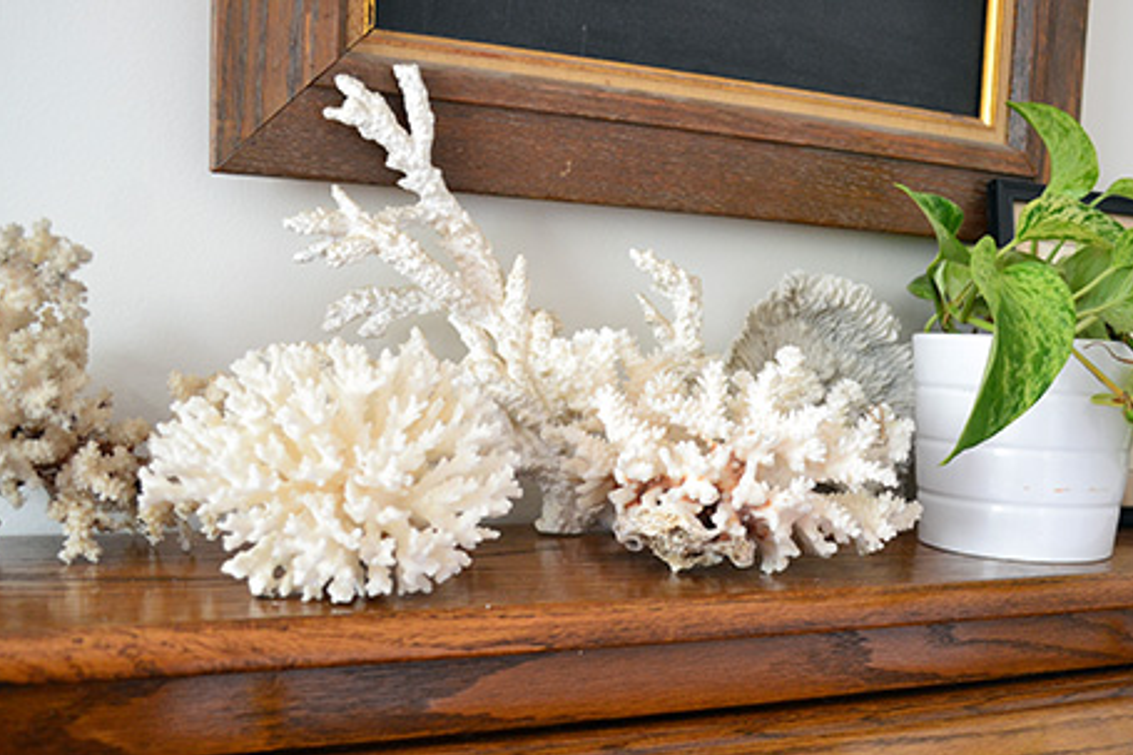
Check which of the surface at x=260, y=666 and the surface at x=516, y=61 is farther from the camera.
The surface at x=516, y=61
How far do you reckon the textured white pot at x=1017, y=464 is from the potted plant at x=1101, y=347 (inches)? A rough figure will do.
3 inches
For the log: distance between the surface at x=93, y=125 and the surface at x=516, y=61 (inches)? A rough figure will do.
10 inches
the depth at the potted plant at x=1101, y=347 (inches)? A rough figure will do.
32 inches
